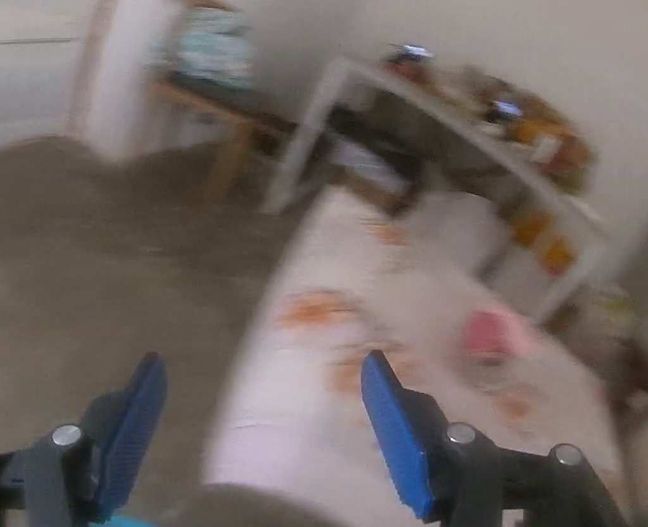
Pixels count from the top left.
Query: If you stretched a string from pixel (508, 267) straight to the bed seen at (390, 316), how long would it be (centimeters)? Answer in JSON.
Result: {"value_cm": 174.0}
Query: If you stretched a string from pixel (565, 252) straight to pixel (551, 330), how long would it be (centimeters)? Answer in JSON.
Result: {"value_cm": 70.7}
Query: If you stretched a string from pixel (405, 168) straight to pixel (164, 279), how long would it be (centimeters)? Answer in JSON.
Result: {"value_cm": 95.3}
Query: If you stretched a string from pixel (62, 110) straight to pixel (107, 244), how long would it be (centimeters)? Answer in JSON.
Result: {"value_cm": 71.5}
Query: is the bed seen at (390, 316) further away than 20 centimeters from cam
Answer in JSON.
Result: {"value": true}
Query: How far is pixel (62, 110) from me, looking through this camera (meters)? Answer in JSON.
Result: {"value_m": 1.187}
